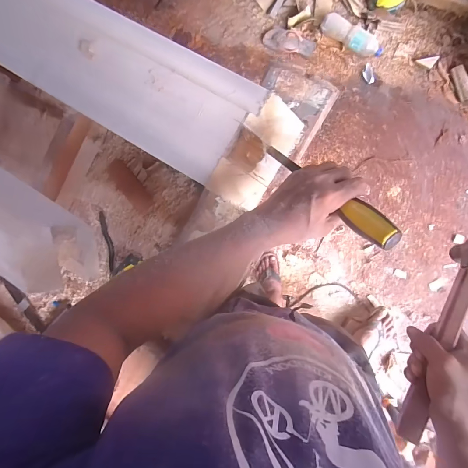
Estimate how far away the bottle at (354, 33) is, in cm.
120.8
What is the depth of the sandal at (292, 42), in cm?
128.3
